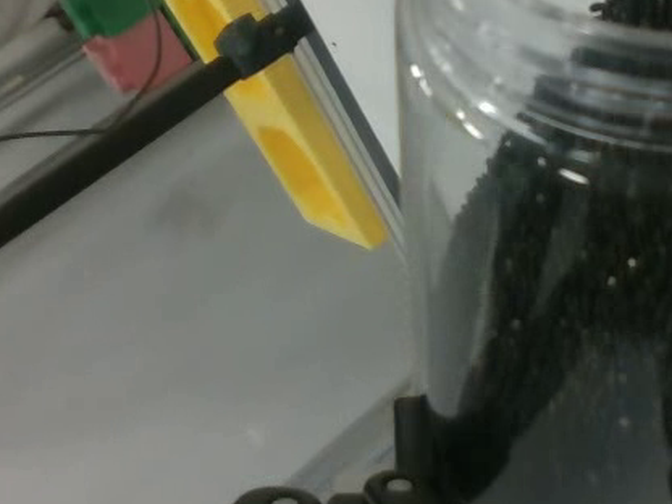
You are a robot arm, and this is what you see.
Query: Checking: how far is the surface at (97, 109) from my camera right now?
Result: 247.9 cm
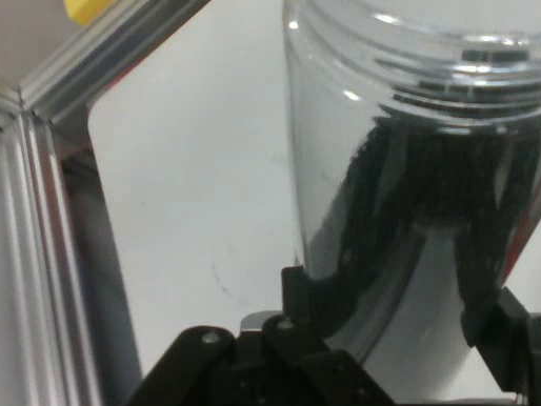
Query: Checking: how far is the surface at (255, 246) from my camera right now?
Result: 55.9 cm
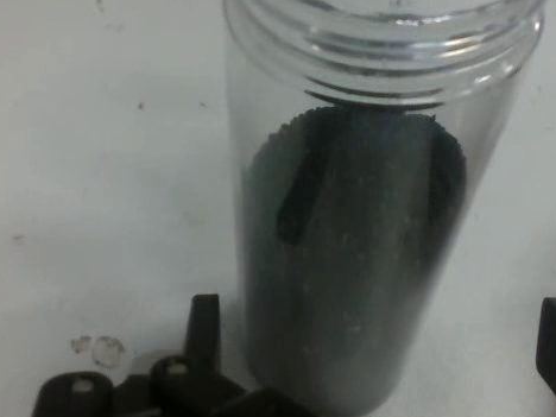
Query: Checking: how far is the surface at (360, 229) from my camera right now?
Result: 16.8 cm
